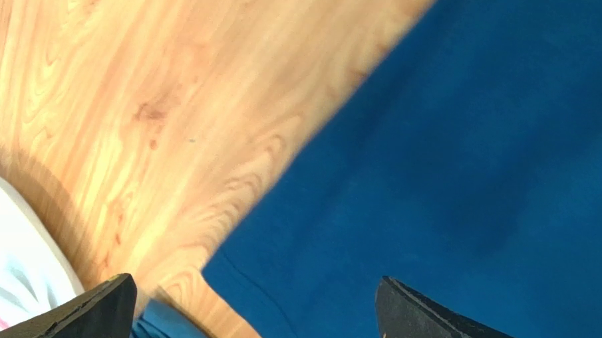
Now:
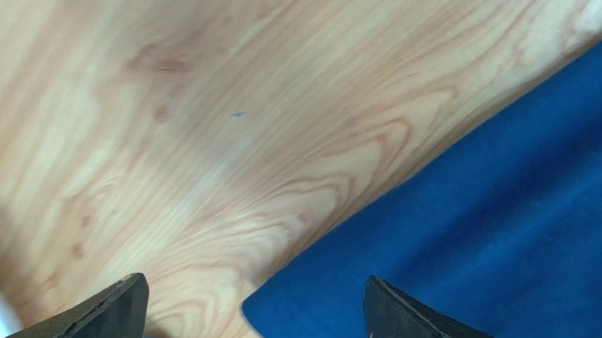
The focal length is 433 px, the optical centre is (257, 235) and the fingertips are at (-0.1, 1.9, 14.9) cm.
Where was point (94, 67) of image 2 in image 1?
[118, 119]
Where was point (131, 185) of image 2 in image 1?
[142, 191]
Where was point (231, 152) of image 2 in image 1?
[192, 165]
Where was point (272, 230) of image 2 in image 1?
[222, 216]
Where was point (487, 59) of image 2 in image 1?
[314, 94]
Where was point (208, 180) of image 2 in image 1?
[182, 185]
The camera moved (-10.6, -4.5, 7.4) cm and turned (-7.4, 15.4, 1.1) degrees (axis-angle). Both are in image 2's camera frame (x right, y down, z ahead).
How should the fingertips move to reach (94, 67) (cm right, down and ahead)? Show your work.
Same point in image 1: (118, 119)
Lens distortion: small
Corrected for the turn = (118, 119) rotated by (7.4, -15.4, -1.1) degrees = (-41, 39)
Shift in x = -41 - 94 = -135 px
Pixels from centre = -41 - 257 = -298 px
Depth = (focal length × move right - pixels from centre × move ahead) / shift = (433 × (-10.6) - (-298) × 7.4) / (-135) = (-4589.8 - (-2205.2)) / (-135) = -2384.6 / (-135) = 17.7 cm
Right of the camera = (x - centre x) × depth / focal length = (94 - 257) × 17.7 / 433 = -6.7 cm
Down from the camera = (y - centre y) × depth / focal length = (67 - 235) × 17.7 / 433 = -6.9 cm
Offset = (right, down, depth) - fingertips = (-6.7, -6.9, 17.7) - (-0.1, 1.9, 14.9) = (-6.6, -8.8, 2.8) cm
Between the fingers? no
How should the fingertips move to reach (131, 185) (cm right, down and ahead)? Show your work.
Same point in image 1: (142, 191)
Lens distortion: small
Corrected for the turn = (142, 191) rotated by (7.4, -15.4, -1.1) degrees = (-2, 128)
Shift in x = -2 - 131 = -133 px
Pixels from centre = -2 - 257 = -259 px
Depth = (focal length × move right - pixels from centre × move ahead) / shift = (433 × (-10.6) - (-259) × 7.4) / (-133) = (-4589.8 - (-1916.6)) / (-133) = -2673.2 / (-133) = 20.1 cm
Right of the camera = (x - centre x) × depth / focal length = (131 - 257) × 20.1 / 433 = -5.8 cm
Down from the camera = (y - centre y) × depth / focal length = (185 - 235) × 20.1 / 433 = -2.3 cm
Offset = (right, down, depth) - fingertips = (-5.8, -2.3, 20.1) - (-0.1, 1.9, 14.9) = (-5.7, -4.2, 5.2) cm
Between the fingers? no
